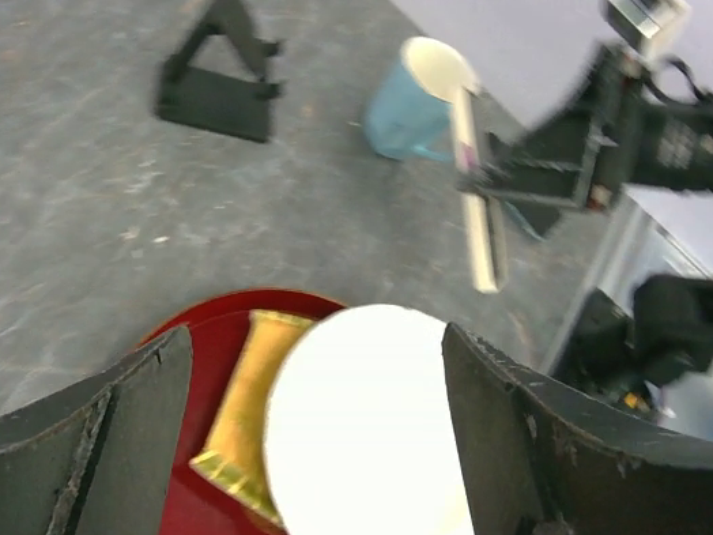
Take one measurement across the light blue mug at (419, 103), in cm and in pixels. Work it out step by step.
Real span ≈ 12.2 cm
Edges: (403, 159), (437, 41)
Span in pixels = √((437 - 403)² + (159 - 41)²) = 123 px
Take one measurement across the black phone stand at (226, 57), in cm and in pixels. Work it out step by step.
Real span ≈ 11.8 cm
Edges: (209, 129), (241, 0)
Span in pixels = √((241 - 209)² + (129 - 0)²) = 133 px
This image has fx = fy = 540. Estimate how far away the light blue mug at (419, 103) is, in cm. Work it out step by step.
Distance = focal length · real span / span in pixels = 540 · 12.2 / 123 = 53.6 cm
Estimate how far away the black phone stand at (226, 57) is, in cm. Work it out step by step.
Distance = focal length · real span / span in pixels = 540 · 11.8 / 133 = 47.9 cm
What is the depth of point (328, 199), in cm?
53.7
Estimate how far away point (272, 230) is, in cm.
49.4
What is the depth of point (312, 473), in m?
0.366
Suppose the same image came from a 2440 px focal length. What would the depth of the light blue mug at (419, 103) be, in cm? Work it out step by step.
Distance = focal length · real span / span in pixels = 2440 · 12.2 / 123 = 242.0 cm
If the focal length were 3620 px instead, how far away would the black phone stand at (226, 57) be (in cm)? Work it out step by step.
Distance = focal length · real span / span in pixels = 3620 · 11.8 / 133 = 321.2 cm
